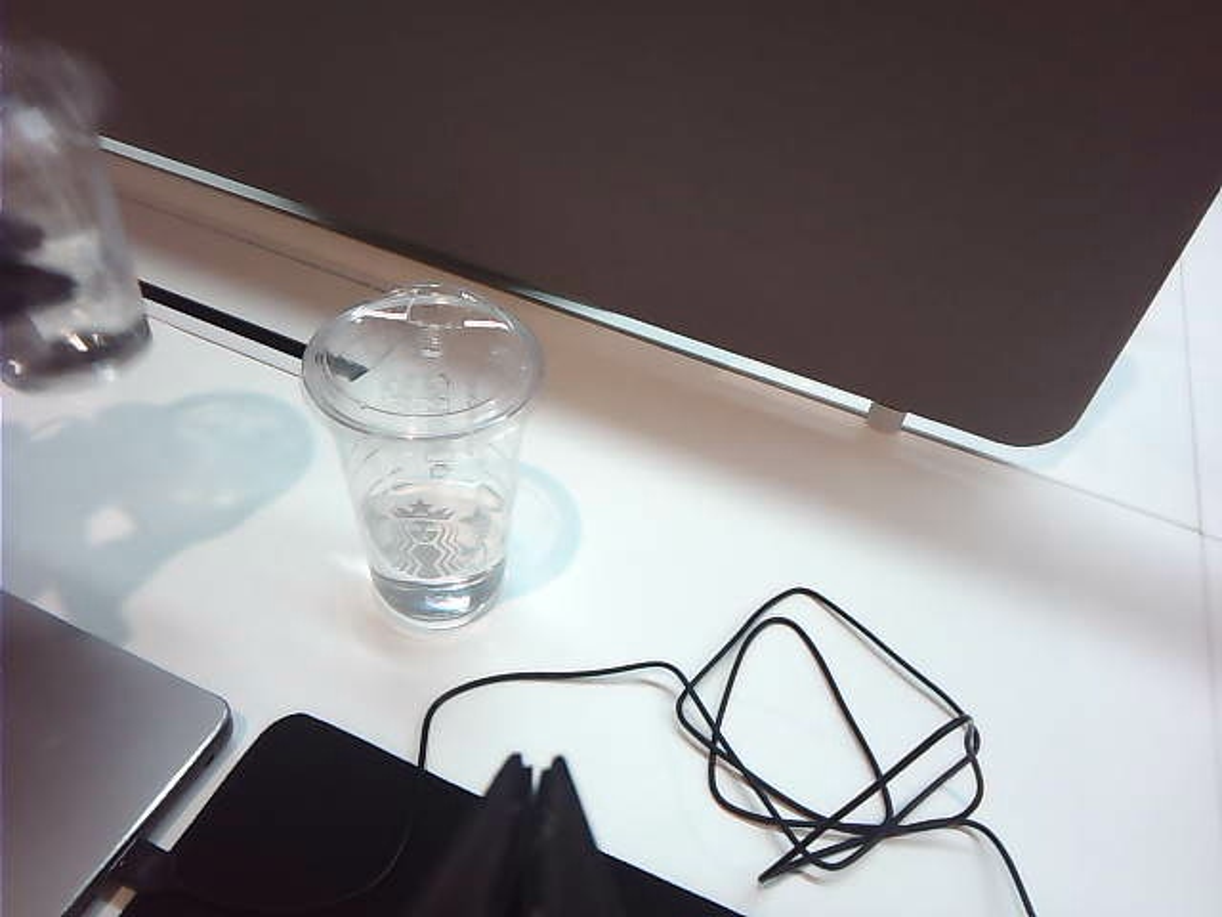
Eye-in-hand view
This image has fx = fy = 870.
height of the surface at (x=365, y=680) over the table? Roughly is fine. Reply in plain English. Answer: The surface at (x=365, y=680) is 0 cm above the table.
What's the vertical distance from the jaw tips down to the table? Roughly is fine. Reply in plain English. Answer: To bring its tips level with the table, the hand must descend 28 cm.
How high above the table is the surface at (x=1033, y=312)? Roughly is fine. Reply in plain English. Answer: Relative to the table, the height of the surface at (x=1033, y=312) is 12 cm.
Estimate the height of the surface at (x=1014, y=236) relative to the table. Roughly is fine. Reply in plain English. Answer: Relative to the table, the height of the surface at (x=1014, y=236) is 16 cm.
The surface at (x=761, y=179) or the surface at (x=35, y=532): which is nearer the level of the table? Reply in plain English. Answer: Of the surface at (x=761, y=179) and the surface at (x=35, y=532), the surface at (x=35, y=532) is lower.
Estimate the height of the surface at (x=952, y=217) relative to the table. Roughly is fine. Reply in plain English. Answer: Measured up from the table, the surface at (x=952, y=217) is at 16 cm.
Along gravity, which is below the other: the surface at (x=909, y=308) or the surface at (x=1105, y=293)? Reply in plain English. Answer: Of the surface at (x=909, y=308) and the surface at (x=1105, y=293), the surface at (x=909, y=308) is lower.
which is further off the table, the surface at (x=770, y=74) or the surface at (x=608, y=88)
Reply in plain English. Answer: Of the surface at (x=770, y=74) and the surface at (x=608, y=88), the surface at (x=770, y=74) is higher.
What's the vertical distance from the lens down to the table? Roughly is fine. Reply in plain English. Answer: The camera is 37 cm above the table.
